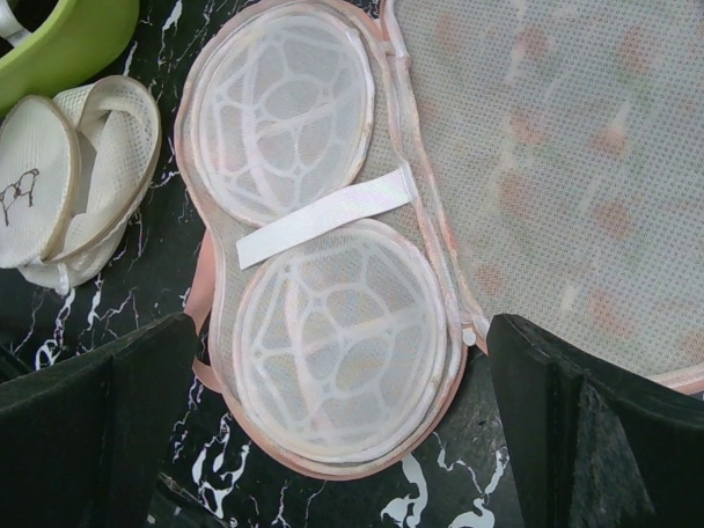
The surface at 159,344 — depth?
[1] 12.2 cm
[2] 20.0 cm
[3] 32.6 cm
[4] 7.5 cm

1

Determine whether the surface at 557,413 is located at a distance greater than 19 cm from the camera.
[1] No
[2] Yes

1

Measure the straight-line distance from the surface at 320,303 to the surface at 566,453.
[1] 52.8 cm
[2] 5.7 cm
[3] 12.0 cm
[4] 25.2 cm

4

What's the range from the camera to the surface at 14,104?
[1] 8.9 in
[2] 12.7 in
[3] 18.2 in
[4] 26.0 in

3

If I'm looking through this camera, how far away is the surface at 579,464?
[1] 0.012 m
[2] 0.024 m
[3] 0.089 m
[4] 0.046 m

3

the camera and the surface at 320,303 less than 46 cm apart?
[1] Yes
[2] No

1

